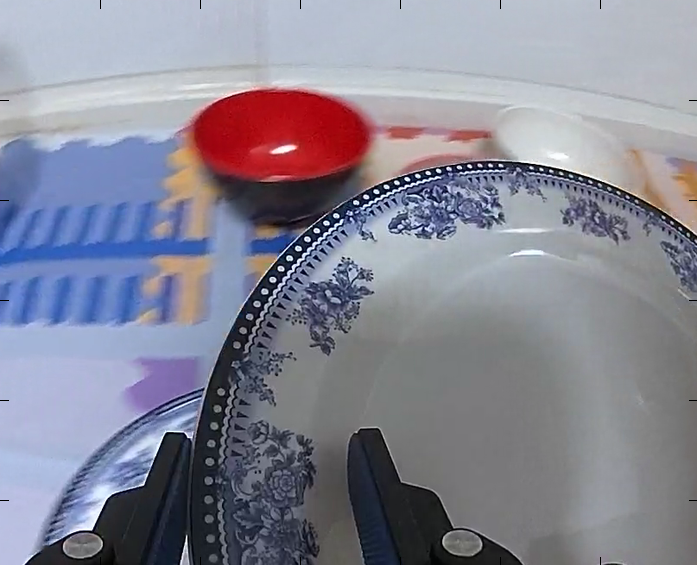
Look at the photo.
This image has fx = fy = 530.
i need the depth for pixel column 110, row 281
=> around 11.7 in
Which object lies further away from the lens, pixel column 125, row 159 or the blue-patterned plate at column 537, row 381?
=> pixel column 125, row 159
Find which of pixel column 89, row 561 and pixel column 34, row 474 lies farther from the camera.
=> pixel column 34, row 474
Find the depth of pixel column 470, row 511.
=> around 4.8 in
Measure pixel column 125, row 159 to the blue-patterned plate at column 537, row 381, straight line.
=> around 13.6 in
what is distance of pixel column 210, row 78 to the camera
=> around 15.5 in
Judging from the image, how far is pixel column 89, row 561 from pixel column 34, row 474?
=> around 7.3 in
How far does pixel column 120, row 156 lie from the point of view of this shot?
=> around 14.8 in
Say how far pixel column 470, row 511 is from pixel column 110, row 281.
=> around 10.0 in
